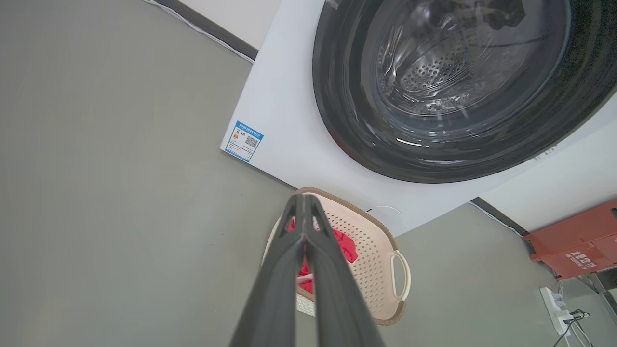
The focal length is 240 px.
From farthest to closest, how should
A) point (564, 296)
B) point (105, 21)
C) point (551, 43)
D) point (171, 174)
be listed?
point (564, 296), point (105, 21), point (171, 174), point (551, 43)

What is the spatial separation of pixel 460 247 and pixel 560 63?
783 millimetres

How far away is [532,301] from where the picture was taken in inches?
37.94

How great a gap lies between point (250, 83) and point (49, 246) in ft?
1.451

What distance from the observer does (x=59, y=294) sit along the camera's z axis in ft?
1.108

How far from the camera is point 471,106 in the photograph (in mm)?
446

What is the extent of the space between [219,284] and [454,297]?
0.745 meters

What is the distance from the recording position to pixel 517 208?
1206 mm

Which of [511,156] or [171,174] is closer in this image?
[511,156]

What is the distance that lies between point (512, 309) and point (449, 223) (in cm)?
38.6

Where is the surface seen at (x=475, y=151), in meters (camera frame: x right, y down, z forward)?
(0.337, -0.031, 0.462)

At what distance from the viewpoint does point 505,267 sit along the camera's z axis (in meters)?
1.010

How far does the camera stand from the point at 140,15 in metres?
0.812

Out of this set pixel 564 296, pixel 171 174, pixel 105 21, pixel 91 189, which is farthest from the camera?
pixel 564 296

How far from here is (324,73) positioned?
395 millimetres

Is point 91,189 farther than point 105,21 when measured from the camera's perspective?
No

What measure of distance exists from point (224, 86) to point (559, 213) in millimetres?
1732

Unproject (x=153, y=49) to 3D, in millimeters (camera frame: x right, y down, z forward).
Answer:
(-499, -381, 743)

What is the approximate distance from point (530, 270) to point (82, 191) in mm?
1747

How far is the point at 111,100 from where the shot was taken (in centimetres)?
56.7

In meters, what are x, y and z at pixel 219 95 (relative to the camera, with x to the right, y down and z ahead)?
(-0.287, -0.232, 0.762)

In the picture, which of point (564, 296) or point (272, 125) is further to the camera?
point (564, 296)

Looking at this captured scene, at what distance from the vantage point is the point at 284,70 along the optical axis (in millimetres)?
431
